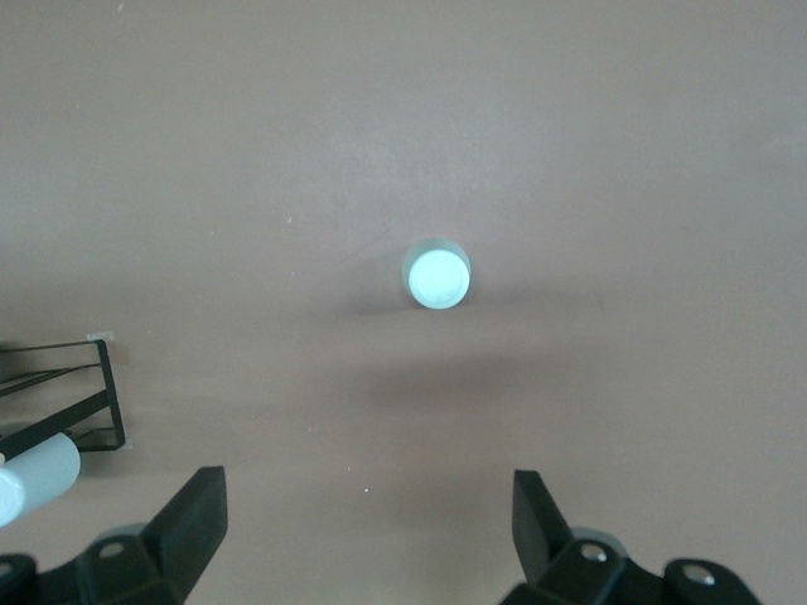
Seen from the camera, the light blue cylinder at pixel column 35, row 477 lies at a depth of 43.9 centimetres.
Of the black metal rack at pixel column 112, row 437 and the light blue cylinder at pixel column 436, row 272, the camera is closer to the light blue cylinder.
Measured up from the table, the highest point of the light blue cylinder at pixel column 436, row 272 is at 9.0 centimetres.
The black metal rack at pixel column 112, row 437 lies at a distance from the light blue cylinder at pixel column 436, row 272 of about 43.7 centimetres.
